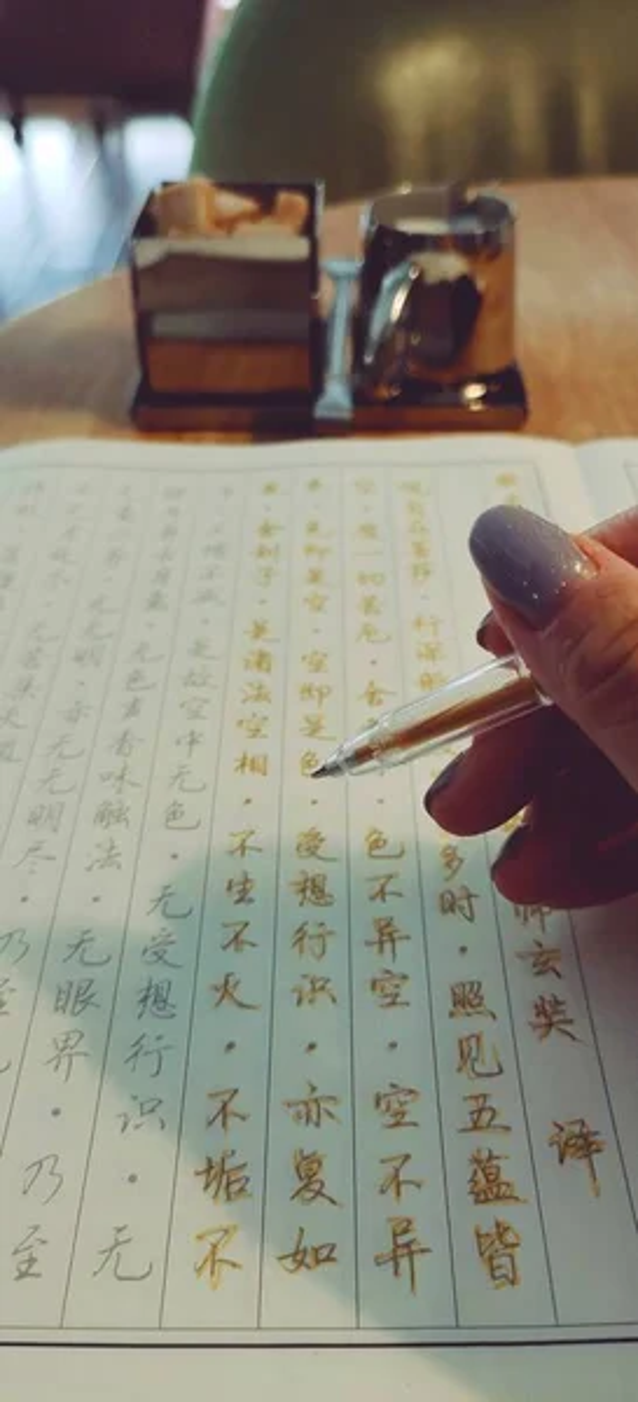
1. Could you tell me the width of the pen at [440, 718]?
10 millimetres
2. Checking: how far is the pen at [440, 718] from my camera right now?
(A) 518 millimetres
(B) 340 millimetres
B
